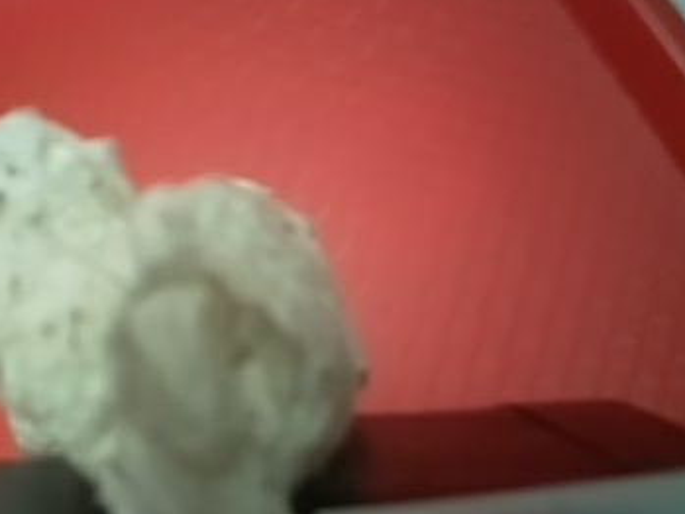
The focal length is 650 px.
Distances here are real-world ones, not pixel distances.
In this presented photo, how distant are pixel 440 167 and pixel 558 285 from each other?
0.046 meters

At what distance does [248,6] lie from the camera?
200 mm

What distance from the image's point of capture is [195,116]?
191 millimetres

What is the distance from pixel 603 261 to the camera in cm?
19.1

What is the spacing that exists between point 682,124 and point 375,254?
93 mm

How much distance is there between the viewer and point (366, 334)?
18.1 cm

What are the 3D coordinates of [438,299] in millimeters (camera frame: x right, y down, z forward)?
(26, 12, 185)

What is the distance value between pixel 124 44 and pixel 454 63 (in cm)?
10.0

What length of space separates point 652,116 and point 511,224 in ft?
0.175

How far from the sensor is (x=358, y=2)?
0.665 ft

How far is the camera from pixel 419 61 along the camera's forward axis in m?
0.199

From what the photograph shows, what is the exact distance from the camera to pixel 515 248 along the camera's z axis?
0.623ft

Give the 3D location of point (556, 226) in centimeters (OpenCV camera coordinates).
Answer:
(5.9, -0.8, 19.2)

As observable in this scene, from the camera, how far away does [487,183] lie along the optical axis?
19.3 centimetres

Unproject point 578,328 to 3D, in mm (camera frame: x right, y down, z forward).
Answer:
(64, 19, 187)

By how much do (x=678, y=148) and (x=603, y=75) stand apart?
0.030m

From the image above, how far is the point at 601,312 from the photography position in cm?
18.8

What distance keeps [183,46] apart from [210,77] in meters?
0.014
